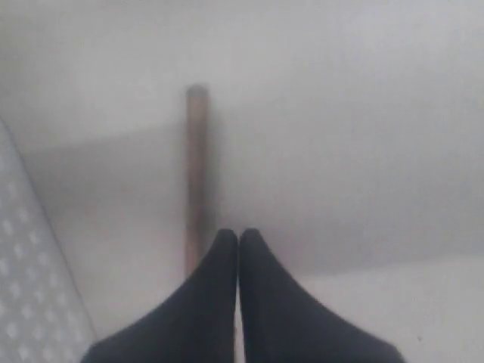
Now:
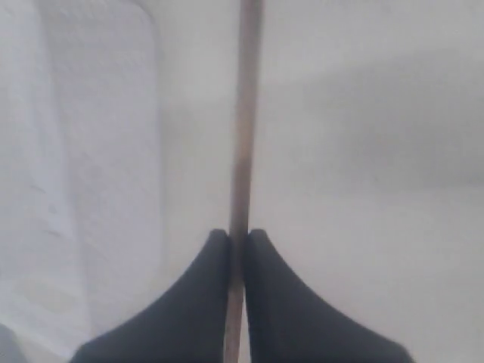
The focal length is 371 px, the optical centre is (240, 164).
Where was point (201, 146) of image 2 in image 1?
[104, 290]
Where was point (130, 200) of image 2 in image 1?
out of view
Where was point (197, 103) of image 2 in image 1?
[90, 227]
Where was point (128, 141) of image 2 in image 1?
out of view
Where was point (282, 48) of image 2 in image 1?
[259, 150]
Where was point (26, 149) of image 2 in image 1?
out of view
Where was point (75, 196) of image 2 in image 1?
out of view
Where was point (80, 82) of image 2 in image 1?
out of view
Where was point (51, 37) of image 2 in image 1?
out of view
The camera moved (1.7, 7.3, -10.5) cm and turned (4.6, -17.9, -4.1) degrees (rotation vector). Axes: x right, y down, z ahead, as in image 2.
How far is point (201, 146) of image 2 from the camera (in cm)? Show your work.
Same point in image 1: (104, 290)
Lens distortion: small
Without the rotation = (104, 290) rotated by (-4.6, 17.9, 4.1) degrees = (214, 309)
Shift in y = 309 - 146 = 163 px
Pixels from centre = 309 - 164 = 145 px
Depth = (focal length · move down - pixels from centre · move ahead) / shift = (371 · 7.3 - 145 · (-10.5)) / 163 = (2708.3 - (-1522.5)) / 163 = 4230.8 / 163 = 26.0 cm
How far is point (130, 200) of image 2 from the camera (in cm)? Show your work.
Same point in image 1: out of view, so can't triangulate
Depth by eye ≈ 31.0 cm
